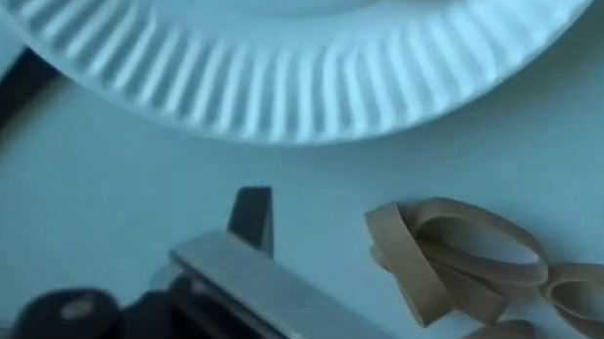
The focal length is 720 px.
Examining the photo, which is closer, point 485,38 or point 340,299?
point 485,38

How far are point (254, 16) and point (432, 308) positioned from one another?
0.14m

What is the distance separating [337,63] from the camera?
239 mm

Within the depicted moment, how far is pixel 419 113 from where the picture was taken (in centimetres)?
23.5

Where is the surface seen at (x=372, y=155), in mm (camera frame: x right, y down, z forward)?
(26, -5, 266)

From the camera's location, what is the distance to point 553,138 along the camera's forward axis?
255 millimetres

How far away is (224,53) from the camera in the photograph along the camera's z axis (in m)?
0.24

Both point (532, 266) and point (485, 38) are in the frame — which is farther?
point (532, 266)

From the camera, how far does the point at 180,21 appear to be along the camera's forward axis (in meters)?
0.24

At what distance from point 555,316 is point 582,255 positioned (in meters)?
0.03

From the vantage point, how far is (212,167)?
0.28 meters

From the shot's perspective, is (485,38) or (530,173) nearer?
(485,38)

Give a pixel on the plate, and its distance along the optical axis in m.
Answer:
[328,70], 0.240 m

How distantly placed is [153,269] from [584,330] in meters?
0.17

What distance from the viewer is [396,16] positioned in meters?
0.23

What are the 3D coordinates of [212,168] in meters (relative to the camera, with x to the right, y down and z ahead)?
(-0.034, -0.001, 0.275)

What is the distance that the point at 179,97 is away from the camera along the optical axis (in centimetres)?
23.6

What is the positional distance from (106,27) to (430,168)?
0.12 m
